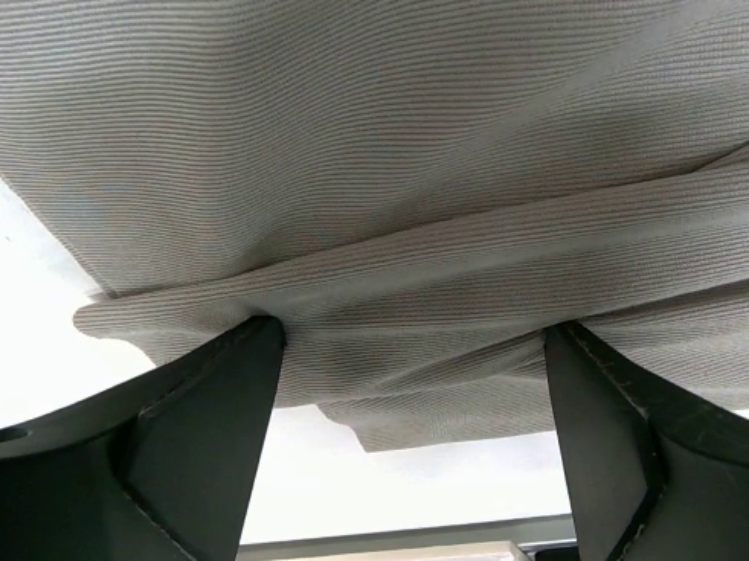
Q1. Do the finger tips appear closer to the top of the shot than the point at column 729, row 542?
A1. Yes.

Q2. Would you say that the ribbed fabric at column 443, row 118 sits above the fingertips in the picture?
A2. Yes.

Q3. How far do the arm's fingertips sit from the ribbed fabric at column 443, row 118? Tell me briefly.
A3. I estimate 2.6 inches.

